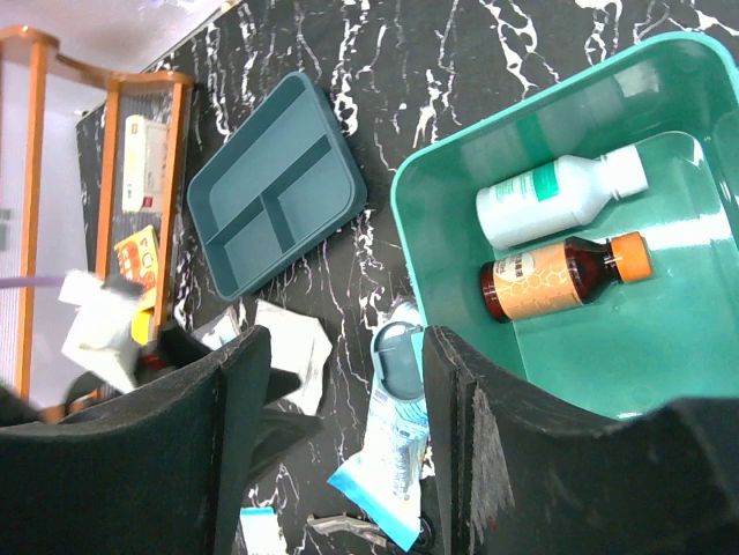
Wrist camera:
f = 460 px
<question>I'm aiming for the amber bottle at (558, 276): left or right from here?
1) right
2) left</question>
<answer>1</answer>
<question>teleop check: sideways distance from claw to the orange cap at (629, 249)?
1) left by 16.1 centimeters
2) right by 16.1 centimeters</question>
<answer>2</answer>
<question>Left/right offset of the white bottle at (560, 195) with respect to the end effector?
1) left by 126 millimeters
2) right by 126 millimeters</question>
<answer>2</answer>
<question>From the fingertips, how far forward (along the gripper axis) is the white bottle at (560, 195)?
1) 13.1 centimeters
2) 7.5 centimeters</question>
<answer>1</answer>
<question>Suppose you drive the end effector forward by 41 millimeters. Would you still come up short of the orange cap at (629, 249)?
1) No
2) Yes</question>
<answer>2</answer>
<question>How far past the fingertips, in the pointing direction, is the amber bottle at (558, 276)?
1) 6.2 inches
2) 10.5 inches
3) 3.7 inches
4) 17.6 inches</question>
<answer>3</answer>
